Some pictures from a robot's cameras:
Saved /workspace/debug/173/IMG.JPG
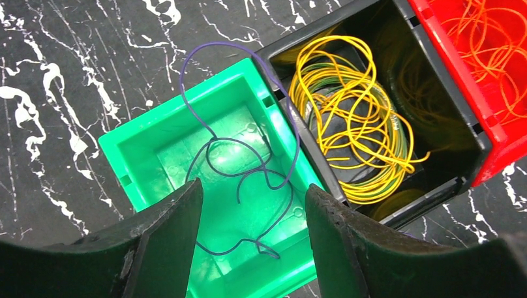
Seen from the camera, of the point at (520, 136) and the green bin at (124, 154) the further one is the point at (520, 136).
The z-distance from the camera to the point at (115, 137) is 7.4 inches.
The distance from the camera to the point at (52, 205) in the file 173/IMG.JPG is 10.3 inches.
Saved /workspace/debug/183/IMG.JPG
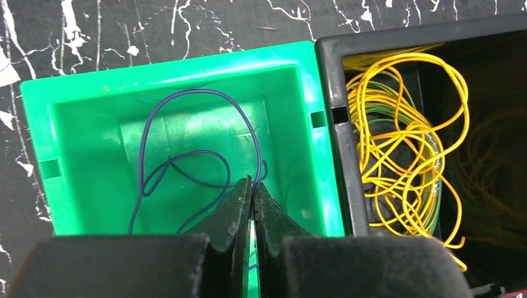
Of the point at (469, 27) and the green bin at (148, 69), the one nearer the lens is the green bin at (148, 69).
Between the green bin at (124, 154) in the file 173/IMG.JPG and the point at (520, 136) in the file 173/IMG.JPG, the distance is 12.7 inches.
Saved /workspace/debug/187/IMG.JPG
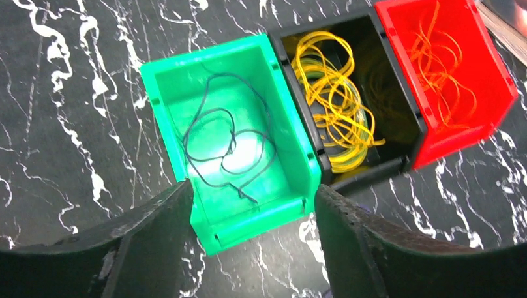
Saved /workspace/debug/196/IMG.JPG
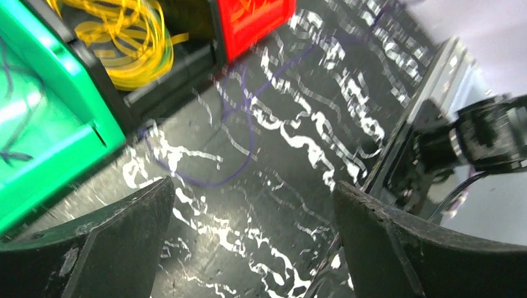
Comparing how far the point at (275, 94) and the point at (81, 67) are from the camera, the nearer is the point at (81, 67).
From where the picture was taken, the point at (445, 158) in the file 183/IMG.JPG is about 8.2 inches away.
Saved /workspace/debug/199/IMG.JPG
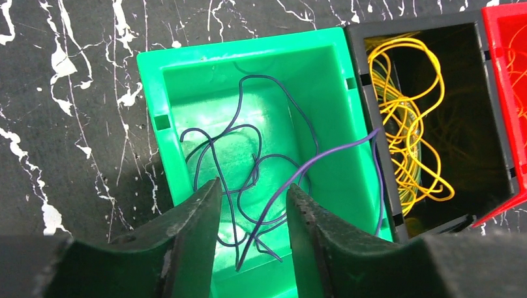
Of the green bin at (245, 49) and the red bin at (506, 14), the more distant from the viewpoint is the red bin.
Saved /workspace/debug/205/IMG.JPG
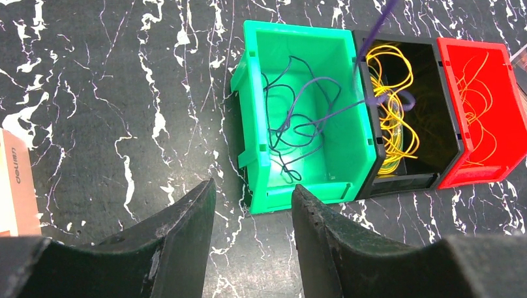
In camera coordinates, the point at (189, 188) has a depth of 11.6 inches.
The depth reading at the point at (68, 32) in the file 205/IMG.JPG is 11.4 inches.
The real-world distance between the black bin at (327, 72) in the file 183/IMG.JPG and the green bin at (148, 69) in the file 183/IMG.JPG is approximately 3.0 inches.
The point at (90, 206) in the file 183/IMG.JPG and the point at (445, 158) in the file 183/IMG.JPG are 9.0 inches apart.
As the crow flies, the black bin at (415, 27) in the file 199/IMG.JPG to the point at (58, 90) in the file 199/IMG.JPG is 9.7 inches.
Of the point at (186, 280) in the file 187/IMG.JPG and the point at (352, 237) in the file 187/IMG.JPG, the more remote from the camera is the point at (186, 280) in the file 187/IMG.JPG.
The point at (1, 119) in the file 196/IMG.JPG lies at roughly 8.1 inches from the camera.
